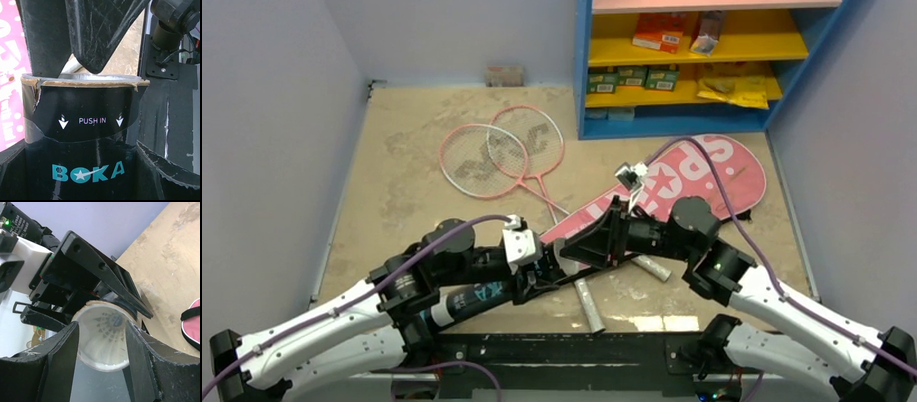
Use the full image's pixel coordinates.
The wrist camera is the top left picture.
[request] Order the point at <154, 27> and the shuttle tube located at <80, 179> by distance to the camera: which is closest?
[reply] shuttle tube located at <80, 179>
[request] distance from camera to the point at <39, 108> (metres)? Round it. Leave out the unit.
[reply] 0.08
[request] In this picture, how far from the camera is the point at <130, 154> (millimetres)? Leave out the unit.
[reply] 101
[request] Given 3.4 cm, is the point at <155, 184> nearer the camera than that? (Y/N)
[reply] N.
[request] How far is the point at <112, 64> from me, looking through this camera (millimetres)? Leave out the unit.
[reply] 451
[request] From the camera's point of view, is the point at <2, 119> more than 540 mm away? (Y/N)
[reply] N.
